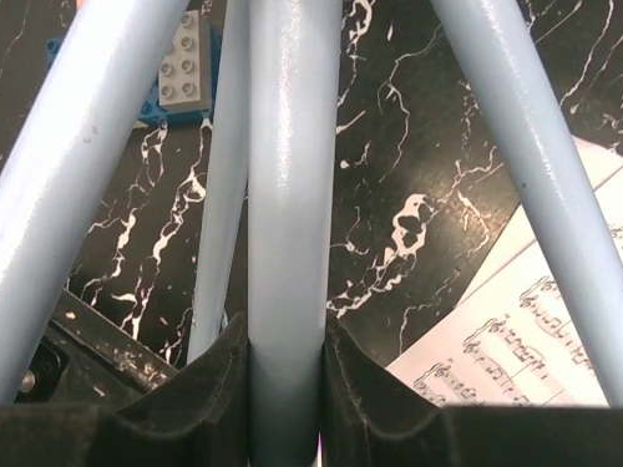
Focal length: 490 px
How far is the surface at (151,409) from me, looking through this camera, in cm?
7.4

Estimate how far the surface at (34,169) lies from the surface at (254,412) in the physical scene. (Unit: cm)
7.1

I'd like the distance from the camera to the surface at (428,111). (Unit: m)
0.336

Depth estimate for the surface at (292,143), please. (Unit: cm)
10.4

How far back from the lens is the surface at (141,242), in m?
0.382

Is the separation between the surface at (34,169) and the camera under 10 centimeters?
Yes

